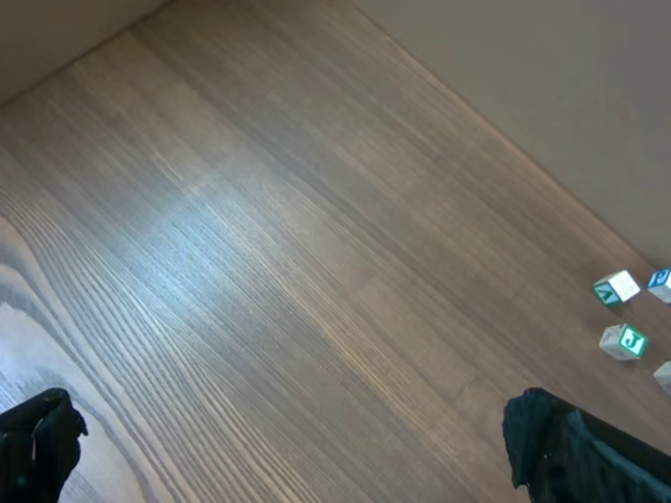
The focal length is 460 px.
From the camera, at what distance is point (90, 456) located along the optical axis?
1.422 feet

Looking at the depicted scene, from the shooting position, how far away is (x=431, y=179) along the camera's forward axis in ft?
2.01

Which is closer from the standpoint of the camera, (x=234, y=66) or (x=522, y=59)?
(x=522, y=59)

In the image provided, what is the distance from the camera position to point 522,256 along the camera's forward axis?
23.56 inches

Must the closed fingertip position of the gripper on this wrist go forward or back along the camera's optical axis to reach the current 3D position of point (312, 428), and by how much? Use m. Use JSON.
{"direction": "forward", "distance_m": 0.388}

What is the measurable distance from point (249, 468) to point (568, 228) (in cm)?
49.9

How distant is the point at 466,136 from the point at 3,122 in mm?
604

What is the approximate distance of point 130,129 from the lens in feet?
1.82

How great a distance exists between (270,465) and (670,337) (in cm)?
51.7

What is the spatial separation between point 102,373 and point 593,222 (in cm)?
63.9

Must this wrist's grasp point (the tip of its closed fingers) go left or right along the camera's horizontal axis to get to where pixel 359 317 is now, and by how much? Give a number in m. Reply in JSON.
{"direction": "right", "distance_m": 0.036}

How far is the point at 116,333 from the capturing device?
0.47 meters

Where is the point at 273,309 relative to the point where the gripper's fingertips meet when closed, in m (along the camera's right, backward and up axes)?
(-0.063, -0.422, -0.032)

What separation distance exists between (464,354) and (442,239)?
0.468 feet

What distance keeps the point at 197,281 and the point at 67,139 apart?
0.814 ft

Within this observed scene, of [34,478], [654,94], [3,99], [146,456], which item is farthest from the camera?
[3,99]

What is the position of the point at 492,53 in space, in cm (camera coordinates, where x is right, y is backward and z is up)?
(19.8, -59.0, 25.0)

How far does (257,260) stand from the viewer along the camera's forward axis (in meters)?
0.53

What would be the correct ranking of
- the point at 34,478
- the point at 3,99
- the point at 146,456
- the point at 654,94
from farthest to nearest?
the point at 3,99 → the point at 654,94 → the point at 146,456 → the point at 34,478

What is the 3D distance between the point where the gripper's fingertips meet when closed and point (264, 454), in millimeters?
416

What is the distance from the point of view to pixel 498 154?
2.118 ft

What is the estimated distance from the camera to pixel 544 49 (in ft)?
1.77

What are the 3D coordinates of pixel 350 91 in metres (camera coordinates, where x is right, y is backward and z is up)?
(0.019, -0.636, 0.223)

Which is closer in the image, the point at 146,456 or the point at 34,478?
the point at 34,478

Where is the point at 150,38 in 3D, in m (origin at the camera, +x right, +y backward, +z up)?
(-0.256, -0.607, 0.295)

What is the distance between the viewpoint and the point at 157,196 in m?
0.53
